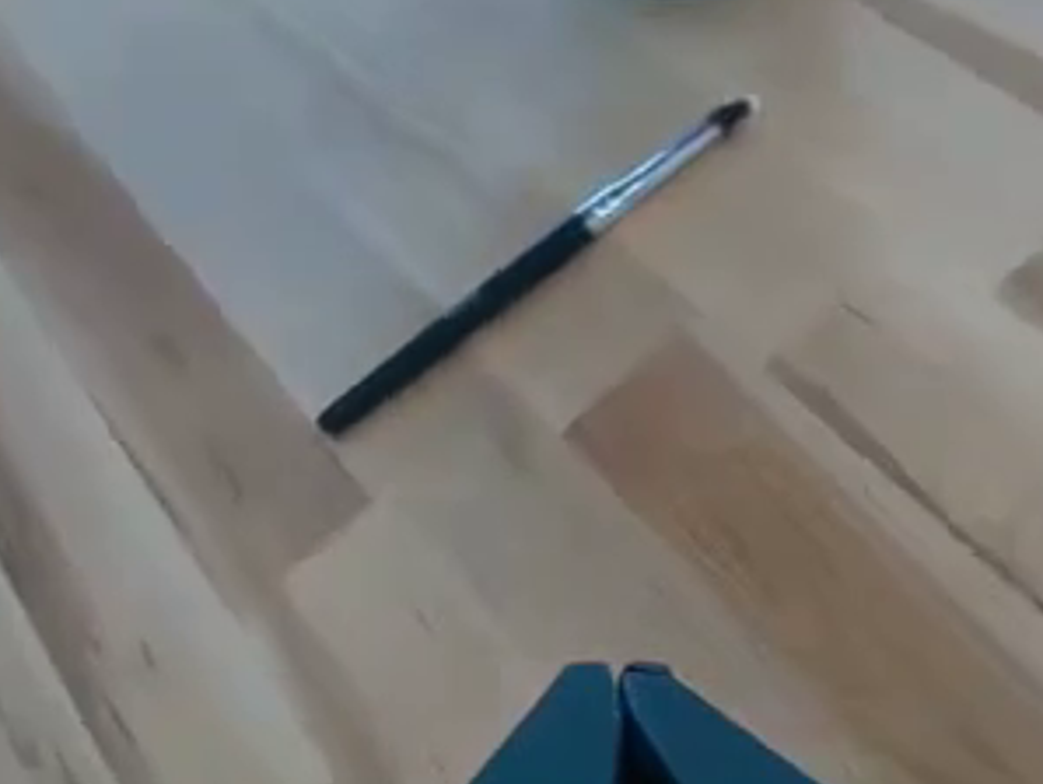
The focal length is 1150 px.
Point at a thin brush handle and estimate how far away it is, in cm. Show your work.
Location: (544, 260)
Endpoints: (323, 429), (585, 225)
Apparent size = sqrt((585 - 323)^2 + (429 - 225)^2) = 332 px
Physical size ≈ 8.4 cm
Depth = focal length * physical size / apparent size = 1150 * 8.4 / 332 = 29.1 cm
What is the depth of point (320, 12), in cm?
35.2
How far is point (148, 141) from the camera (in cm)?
35.1
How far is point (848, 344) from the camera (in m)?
0.255
